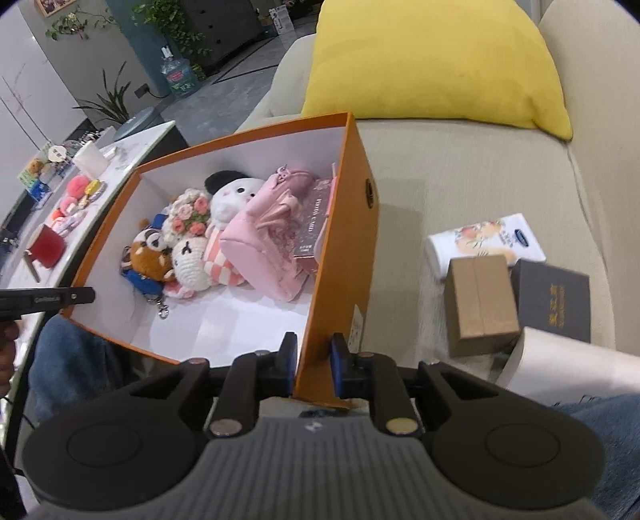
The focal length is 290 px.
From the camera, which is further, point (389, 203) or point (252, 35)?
point (252, 35)

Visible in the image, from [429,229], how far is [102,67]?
2911mm

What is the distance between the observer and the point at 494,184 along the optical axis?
9.80 inches

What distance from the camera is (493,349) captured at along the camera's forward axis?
17.1cm

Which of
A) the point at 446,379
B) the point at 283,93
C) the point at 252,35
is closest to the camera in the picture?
the point at 446,379

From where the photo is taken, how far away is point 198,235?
27.6cm

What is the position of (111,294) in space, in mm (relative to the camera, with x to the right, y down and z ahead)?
(-219, 30, 273)

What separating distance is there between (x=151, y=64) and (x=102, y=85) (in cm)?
56.4

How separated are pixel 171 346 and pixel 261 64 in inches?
102.93

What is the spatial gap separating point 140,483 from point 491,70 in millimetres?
428

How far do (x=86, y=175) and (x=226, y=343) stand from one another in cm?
82.8

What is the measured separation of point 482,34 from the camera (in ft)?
0.84

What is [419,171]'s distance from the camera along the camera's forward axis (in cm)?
28.5

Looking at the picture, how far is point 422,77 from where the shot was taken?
0.30 meters

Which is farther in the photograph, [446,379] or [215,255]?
[215,255]

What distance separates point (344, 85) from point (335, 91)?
0.01m

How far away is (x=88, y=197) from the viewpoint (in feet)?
2.05

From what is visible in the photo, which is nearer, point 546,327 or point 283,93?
point 546,327

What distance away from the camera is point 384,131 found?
1.110ft

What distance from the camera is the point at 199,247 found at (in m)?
0.26

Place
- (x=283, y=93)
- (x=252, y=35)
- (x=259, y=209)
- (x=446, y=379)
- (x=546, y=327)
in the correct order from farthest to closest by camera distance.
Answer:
(x=252, y=35), (x=283, y=93), (x=259, y=209), (x=546, y=327), (x=446, y=379)

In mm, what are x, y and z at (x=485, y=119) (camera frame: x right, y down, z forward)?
(205, -177, 291)

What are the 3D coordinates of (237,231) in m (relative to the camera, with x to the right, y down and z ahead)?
(-0.052, -0.024, 0.200)
